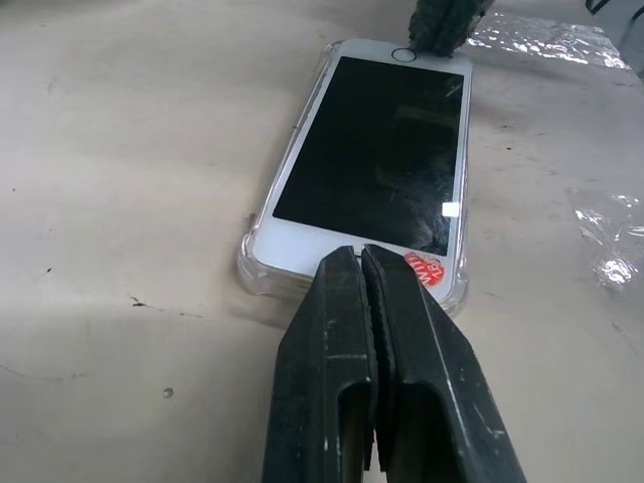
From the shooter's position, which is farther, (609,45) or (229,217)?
(609,45)

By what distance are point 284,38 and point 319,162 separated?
95mm

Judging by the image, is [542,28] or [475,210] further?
[542,28]

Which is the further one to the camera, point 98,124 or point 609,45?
point 609,45

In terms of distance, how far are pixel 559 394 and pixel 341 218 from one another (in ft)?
0.241

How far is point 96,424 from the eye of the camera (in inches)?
3.35

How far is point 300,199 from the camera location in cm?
12.0

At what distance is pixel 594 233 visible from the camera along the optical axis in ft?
0.444

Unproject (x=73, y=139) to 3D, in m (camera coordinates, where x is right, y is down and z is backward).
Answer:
(-0.086, -0.036, -0.135)

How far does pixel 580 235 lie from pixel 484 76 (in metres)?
0.095

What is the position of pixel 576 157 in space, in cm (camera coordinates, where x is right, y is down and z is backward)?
(10.2, -3.5, -15.9)

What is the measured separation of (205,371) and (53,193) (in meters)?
0.077

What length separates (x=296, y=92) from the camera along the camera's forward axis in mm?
164

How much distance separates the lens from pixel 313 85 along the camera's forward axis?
0.552 ft

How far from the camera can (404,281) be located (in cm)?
7.8

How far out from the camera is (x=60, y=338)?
95 mm

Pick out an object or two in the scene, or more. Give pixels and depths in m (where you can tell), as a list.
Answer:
- clear plastic phone case (253, 273)
- small red sticker (427, 269): 0.107 m

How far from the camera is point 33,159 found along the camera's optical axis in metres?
0.128
